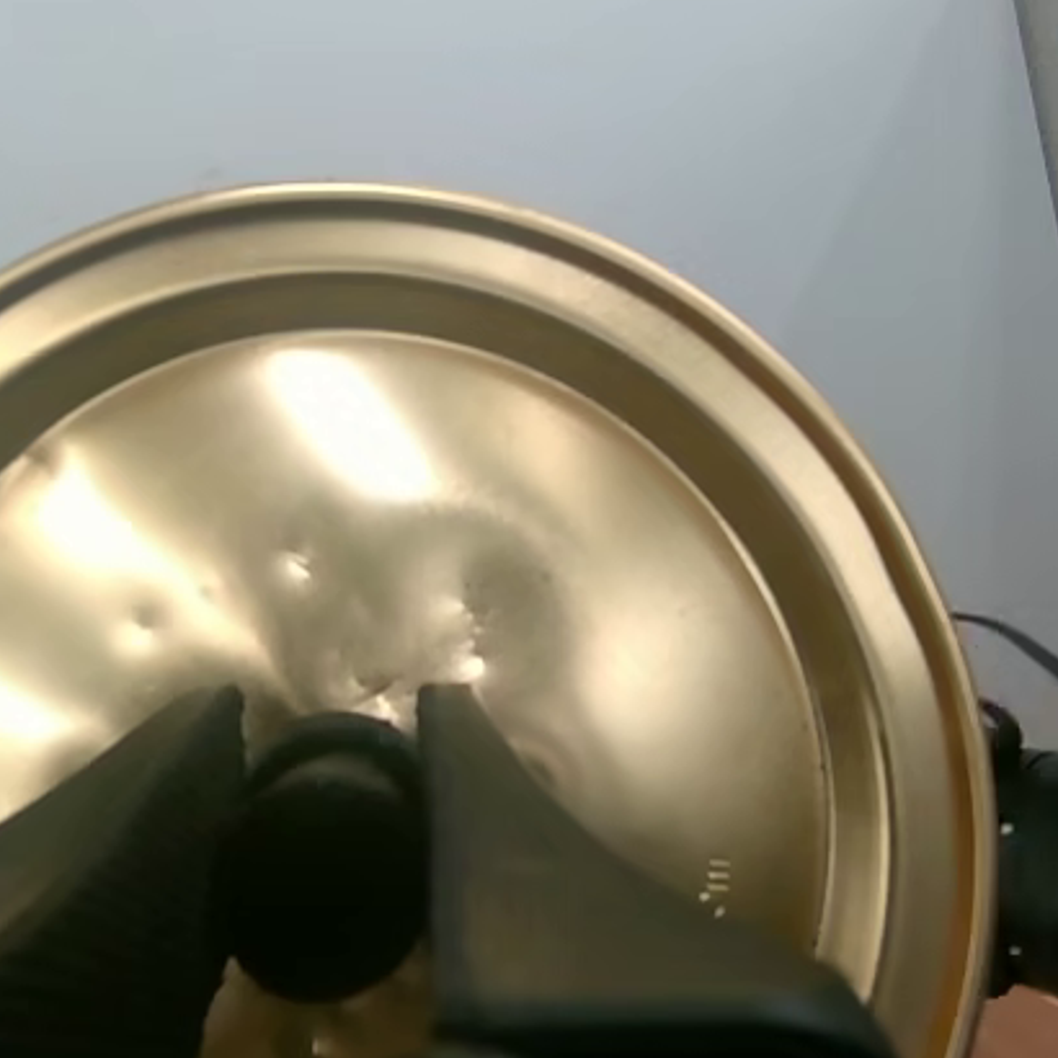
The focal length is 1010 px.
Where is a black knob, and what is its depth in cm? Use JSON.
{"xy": [331, 870], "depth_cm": 11.2}
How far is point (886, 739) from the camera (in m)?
0.132
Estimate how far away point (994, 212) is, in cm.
65.0
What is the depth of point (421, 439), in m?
0.141
